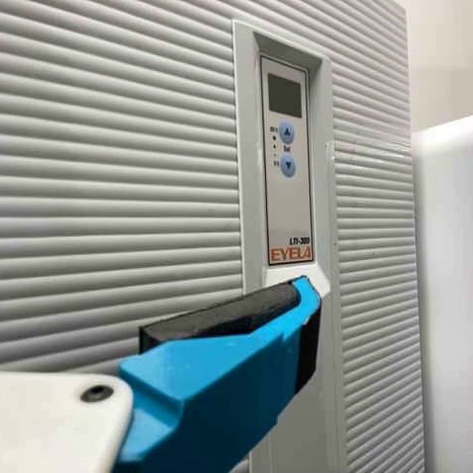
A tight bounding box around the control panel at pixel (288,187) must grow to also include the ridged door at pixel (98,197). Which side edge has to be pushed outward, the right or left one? left
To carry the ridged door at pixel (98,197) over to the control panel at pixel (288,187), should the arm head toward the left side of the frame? no
